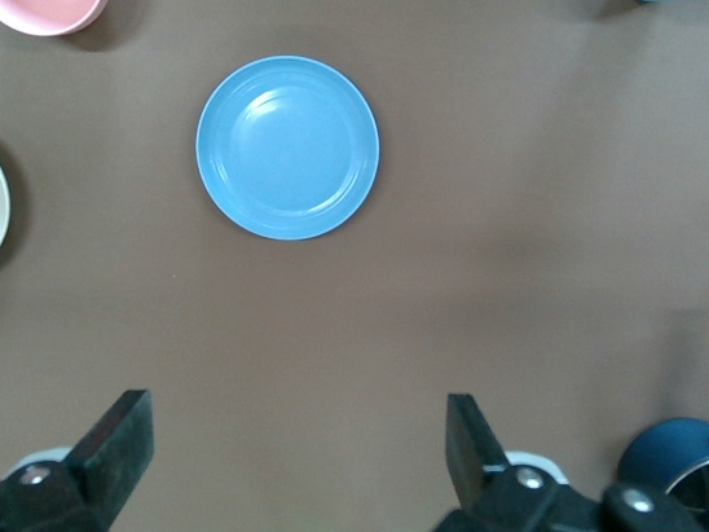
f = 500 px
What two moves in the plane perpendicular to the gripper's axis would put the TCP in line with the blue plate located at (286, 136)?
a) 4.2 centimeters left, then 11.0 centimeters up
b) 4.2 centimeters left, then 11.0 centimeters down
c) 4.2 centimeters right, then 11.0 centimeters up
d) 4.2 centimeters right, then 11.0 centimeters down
a
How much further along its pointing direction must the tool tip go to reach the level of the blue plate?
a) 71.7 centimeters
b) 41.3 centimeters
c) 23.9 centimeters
b
